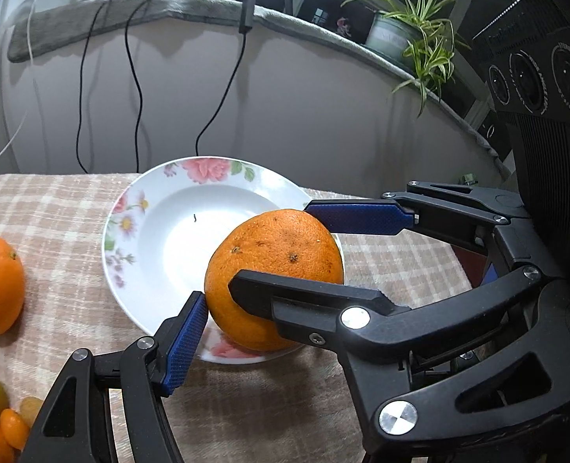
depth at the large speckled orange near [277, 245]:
3.9 inches.
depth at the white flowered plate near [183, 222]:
7.3 inches.
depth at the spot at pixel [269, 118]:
15.0 inches.
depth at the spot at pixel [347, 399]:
5.6 inches.
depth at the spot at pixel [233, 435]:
4.1 inches.
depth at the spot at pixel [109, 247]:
4.8 inches.
